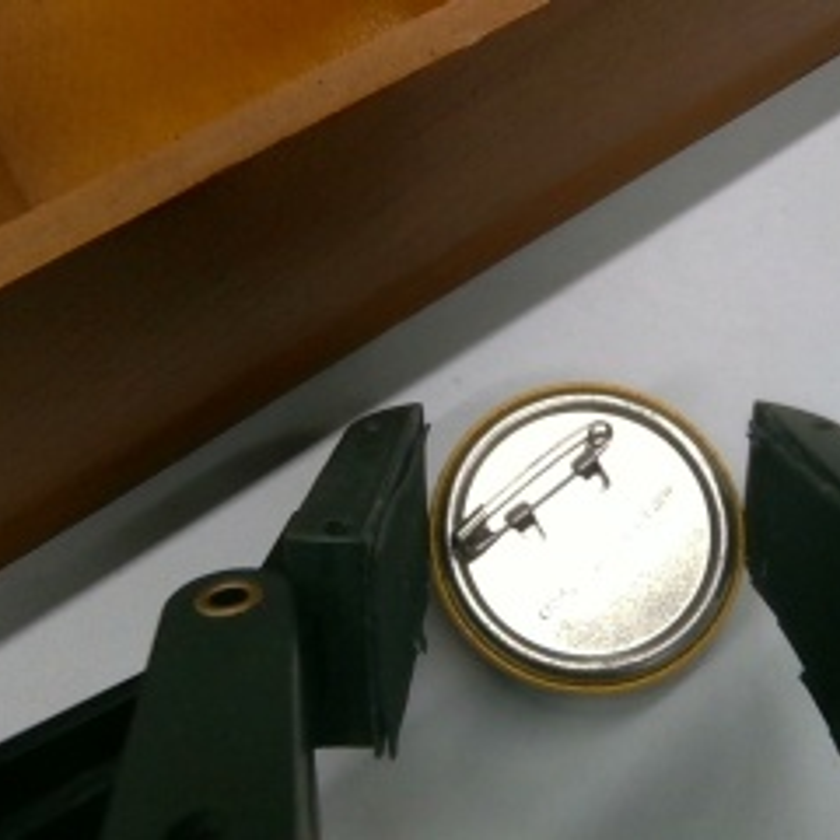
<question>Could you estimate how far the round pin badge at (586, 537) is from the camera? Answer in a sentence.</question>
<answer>From where the picture was taken, the round pin badge at (586, 537) is about 9.3 centimetres away.</answer>
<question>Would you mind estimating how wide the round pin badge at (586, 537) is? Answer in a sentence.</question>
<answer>The physical width of the round pin badge at (586, 537) comes out to 3.8 centimetres.</answer>
